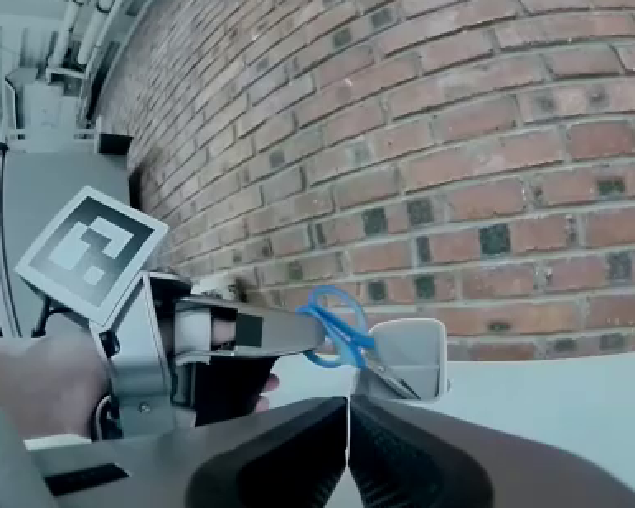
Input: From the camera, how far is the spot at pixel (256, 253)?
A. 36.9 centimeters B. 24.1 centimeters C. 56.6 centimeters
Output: C
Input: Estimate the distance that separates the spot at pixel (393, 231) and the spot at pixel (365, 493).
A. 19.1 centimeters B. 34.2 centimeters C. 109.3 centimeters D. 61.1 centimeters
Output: B
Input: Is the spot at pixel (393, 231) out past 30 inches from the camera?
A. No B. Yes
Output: A
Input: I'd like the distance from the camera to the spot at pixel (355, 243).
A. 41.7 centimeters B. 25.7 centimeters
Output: A
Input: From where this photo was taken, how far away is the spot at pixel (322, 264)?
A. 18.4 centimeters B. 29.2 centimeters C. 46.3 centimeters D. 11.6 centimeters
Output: C
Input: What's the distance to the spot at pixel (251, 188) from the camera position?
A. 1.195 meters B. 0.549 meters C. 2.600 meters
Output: B
